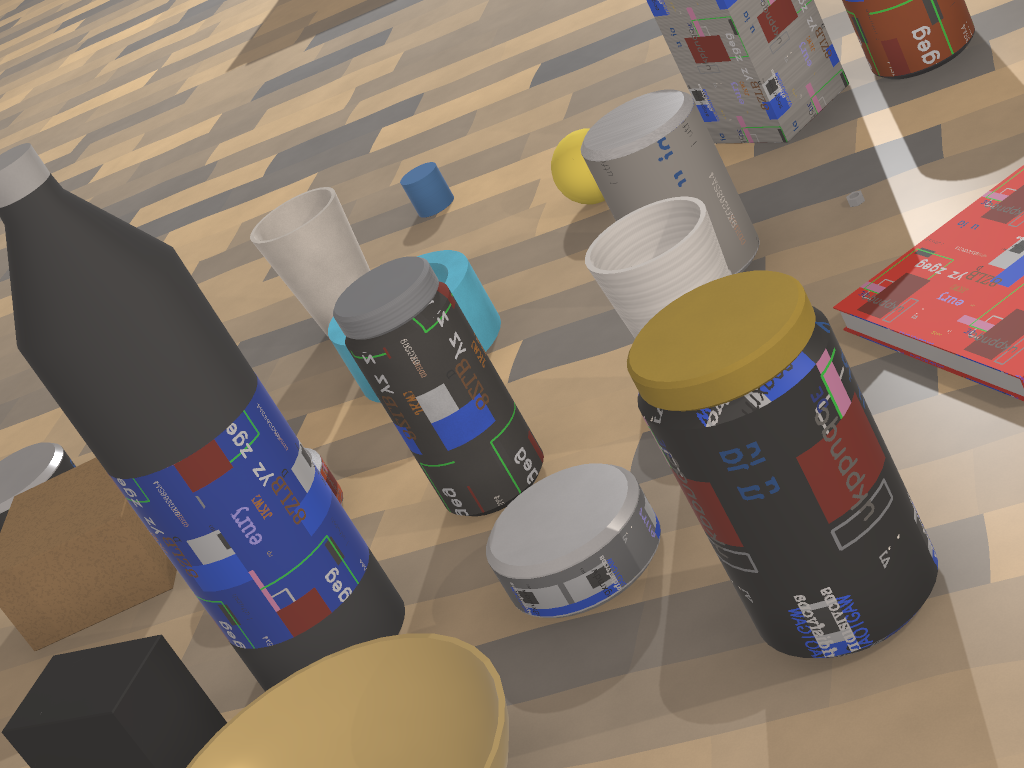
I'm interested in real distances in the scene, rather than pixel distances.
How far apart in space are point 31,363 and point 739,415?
1.150 ft

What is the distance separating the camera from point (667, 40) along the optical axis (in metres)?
1.228

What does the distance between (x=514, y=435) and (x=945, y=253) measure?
25.3 centimetres

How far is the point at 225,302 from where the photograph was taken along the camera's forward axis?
57.95 inches

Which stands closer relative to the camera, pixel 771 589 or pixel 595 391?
pixel 771 589

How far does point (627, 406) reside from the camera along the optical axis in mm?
1020

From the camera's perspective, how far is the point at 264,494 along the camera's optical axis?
0.875m

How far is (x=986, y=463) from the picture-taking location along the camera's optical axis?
0.822m

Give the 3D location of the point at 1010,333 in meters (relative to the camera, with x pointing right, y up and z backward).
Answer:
(0.243, 0.025, -0.870)

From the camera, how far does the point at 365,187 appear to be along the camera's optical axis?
1.543m

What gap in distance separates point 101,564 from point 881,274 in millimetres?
496

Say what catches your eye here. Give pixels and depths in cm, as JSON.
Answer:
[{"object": "jar", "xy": [438, 386], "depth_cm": 94.8}, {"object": "box", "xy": [114, 710], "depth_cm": 87.3}]

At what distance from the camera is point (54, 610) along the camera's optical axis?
3.615 feet

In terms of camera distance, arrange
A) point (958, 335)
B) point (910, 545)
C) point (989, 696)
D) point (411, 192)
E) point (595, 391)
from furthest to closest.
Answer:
point (411, 192) → point (595, 391) → point (958, 335) → point (910, 545) → point (989, 696)

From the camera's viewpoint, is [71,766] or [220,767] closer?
[220,767]

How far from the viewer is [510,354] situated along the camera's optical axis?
1145 mm

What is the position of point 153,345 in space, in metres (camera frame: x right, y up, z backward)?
(-0.167, 0.018, -0.831)

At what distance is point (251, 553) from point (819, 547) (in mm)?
298
